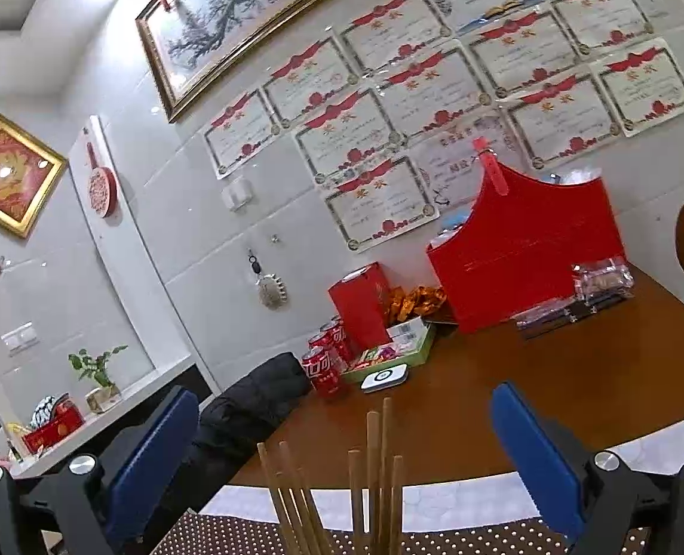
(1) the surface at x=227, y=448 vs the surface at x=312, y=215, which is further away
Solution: The surface at x=312, y=215, I'd say.
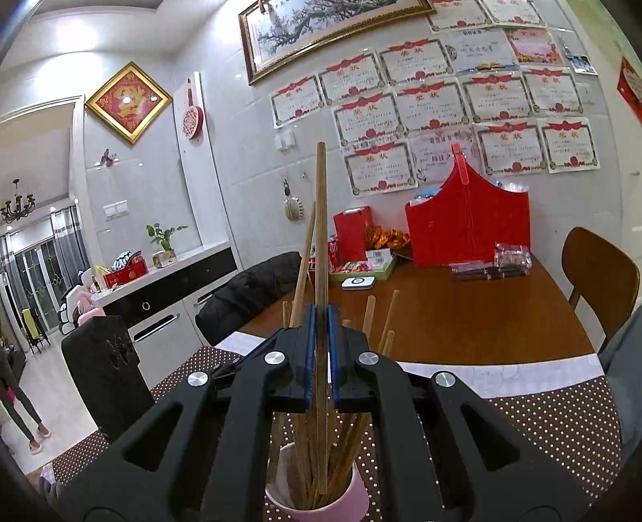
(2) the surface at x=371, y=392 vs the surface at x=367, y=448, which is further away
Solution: The surface at x=367, y=448, I'd say.
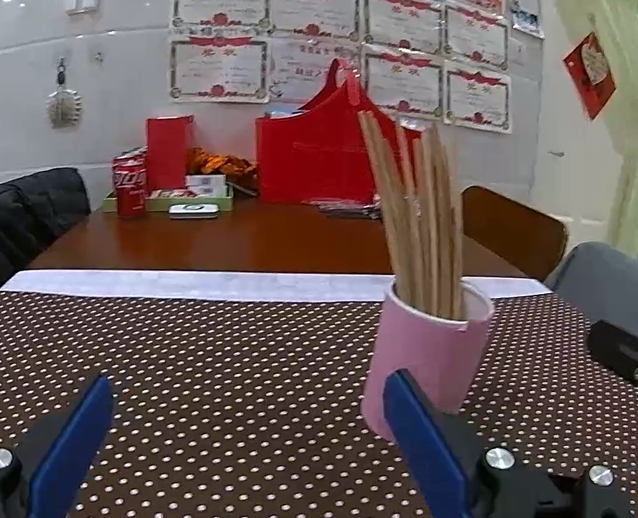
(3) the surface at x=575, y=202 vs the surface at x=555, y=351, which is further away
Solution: The surface at x=575, y=202, I'd say.
